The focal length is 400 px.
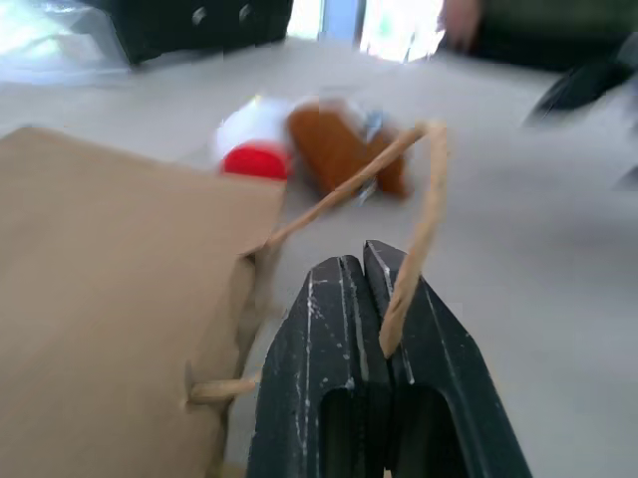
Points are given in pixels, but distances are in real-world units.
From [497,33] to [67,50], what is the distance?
0.80 metres

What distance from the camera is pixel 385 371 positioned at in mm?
57

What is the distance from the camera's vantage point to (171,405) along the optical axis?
0.292ft

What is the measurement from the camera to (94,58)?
1.564ft

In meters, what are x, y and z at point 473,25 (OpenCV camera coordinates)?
(0.324, -0.463, 0.833)

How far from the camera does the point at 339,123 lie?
0.907 ft

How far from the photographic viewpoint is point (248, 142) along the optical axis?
27.0 centimetres

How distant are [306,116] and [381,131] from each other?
5.5cm

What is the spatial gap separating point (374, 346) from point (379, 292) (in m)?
0.01

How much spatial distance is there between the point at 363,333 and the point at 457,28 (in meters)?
0.97

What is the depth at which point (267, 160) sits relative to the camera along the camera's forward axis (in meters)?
0.26

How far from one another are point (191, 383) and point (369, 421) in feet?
0.18

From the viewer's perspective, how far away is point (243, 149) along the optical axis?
10.38 inches

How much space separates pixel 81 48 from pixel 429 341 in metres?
0.57

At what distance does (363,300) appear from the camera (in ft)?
0.23

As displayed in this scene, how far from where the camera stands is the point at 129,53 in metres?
0.48

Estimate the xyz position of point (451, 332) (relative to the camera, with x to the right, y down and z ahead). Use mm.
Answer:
(21, 15, 63)

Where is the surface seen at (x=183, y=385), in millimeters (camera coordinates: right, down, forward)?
(-33, 35, 94)
